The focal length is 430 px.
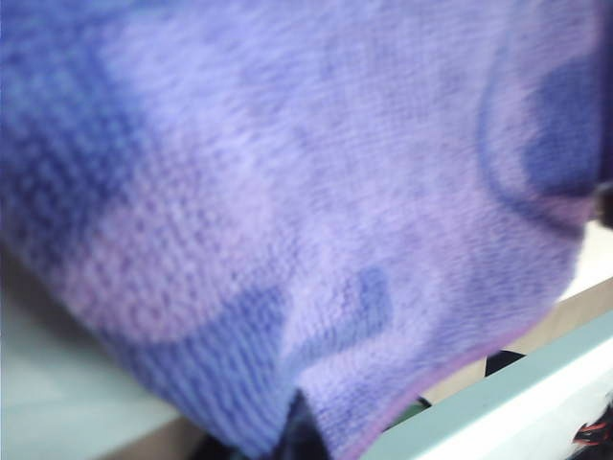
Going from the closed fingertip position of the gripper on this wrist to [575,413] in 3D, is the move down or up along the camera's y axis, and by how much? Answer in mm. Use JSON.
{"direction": "down", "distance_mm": 88}

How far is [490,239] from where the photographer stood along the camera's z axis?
4.74 inches

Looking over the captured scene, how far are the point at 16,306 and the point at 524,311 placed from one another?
135 millimetres

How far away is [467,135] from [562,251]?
0.223 ft

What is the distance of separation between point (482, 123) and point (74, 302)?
3.53 inches

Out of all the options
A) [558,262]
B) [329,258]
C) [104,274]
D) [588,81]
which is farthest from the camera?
[558,262]

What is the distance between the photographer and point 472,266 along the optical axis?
121 millimetres

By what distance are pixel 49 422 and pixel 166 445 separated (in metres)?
0.03

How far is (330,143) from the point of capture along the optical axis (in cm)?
7.8

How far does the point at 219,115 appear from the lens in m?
0.06

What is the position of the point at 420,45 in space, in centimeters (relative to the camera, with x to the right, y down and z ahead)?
(2.0, -3.5, 8.2)

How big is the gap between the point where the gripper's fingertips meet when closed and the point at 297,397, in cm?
0.6

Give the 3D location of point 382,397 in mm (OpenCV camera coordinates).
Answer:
(18, 44, 116)

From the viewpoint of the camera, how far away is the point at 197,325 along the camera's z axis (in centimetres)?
7.2

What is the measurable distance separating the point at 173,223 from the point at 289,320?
0.108 ft

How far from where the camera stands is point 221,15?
2.40 inches

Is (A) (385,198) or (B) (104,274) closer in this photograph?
(B) (104,274)

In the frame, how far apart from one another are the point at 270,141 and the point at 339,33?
2.1 centimetres

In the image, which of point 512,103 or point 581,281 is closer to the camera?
point 512,103

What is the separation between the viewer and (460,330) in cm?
12.7

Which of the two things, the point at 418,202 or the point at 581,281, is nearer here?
the point at 418,202

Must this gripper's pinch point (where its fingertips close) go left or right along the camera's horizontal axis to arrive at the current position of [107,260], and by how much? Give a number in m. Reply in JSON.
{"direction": "left", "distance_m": 0.020}

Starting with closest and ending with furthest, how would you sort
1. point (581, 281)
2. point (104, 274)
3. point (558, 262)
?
point (104, 274), point (558, 262), point (581, 281)

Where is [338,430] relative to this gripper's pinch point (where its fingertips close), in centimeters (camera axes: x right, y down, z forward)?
(1.5, 1.2, 1.4)

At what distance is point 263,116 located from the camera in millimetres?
69

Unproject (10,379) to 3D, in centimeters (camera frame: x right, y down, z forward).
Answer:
(-5.1, 2.5, 7.2)

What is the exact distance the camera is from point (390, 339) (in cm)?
11.1
